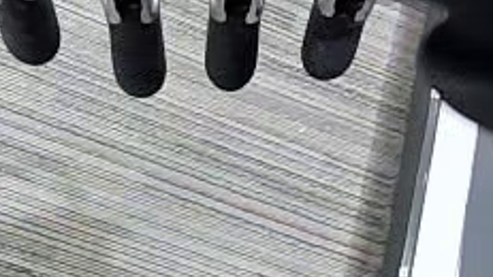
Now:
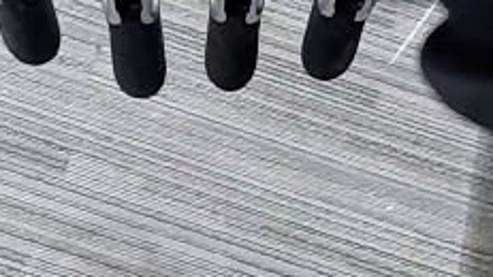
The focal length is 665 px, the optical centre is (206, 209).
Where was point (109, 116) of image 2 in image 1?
hidden
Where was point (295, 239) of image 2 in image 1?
[209, 158]
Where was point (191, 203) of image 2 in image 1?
[105, 118]
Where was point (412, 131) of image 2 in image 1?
hidden
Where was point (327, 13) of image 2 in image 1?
on the gripper
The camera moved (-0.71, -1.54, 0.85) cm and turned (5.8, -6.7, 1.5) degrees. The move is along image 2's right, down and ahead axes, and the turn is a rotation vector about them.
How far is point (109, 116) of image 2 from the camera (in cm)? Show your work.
In image 1: hidden, so can't triangulate
Depth by eye ≈ 63.9 cm
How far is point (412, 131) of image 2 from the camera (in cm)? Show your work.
In image 1: hidden, so can't triangulate
Depth by eye ≈ 68.3 cm
